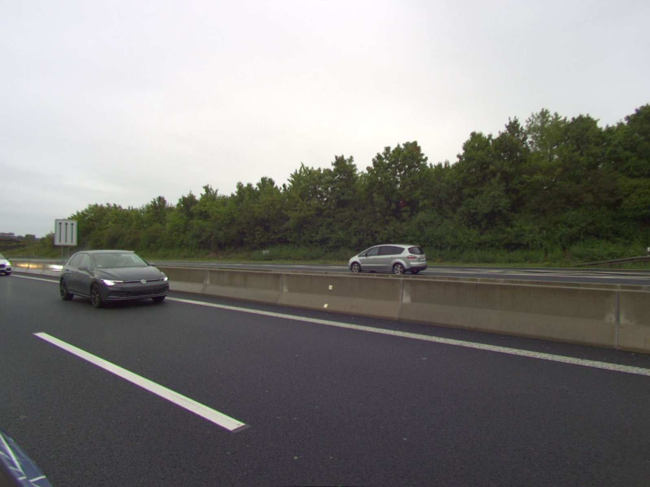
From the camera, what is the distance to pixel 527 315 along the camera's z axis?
6.41 meters

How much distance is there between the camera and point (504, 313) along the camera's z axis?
6.68 meters

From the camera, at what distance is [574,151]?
33959 millimetres

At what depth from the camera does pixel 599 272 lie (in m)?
22.5

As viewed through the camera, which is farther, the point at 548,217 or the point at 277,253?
the point at 277,253

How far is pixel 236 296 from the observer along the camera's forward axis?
11.4 meters

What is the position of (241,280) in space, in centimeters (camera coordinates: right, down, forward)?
(-235, 102, 1147)

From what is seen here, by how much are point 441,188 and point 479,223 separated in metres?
5.99

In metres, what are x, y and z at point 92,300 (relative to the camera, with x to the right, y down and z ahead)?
(-6.01, 1.43, 10.48)

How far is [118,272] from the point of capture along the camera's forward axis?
1102cm

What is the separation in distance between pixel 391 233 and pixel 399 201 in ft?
15.0

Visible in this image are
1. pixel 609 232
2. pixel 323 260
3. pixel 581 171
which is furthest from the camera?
pixel 323 260

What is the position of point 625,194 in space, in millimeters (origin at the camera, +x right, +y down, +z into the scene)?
(21909, -3488, 29544)

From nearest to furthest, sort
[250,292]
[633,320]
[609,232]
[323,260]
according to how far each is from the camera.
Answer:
[633,320], [250,292], [609,232], [323,260]

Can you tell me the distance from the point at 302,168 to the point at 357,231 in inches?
515

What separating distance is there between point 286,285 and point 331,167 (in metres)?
40.7

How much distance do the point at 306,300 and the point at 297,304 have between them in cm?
25

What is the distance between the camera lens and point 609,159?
31987 mm

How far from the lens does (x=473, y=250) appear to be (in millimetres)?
35891

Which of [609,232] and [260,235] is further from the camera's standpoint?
[260,235]

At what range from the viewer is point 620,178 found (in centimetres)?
3015

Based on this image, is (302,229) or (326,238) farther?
(302,229)

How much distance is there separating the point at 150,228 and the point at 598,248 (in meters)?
68.0
